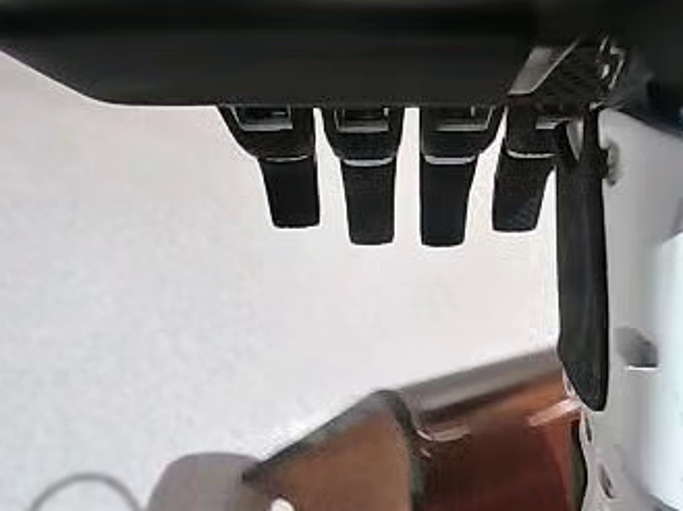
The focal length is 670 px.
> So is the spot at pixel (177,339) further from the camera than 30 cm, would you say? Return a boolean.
True
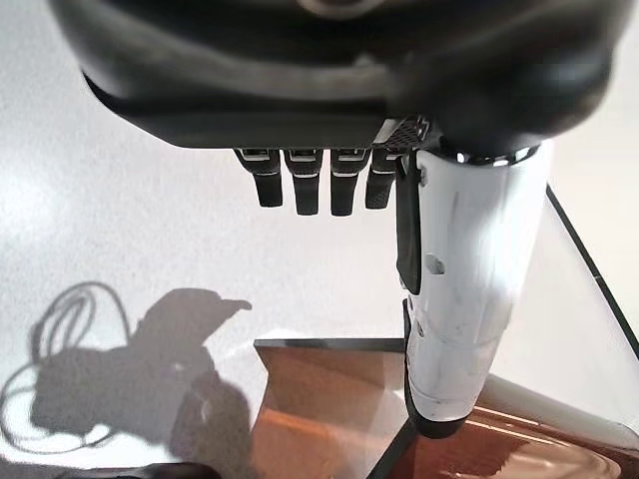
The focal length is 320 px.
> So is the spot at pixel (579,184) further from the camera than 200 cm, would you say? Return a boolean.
False
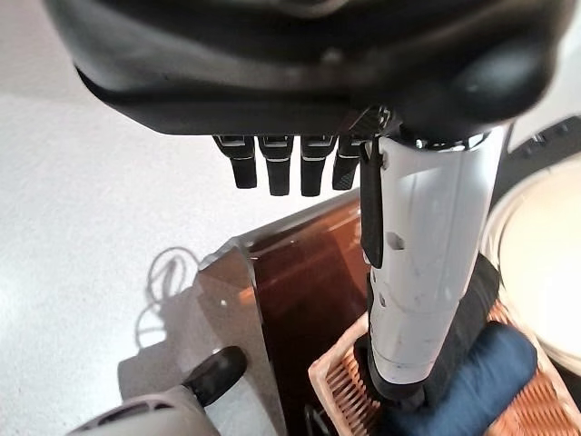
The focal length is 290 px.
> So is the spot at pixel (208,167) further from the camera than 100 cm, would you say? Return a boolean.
False
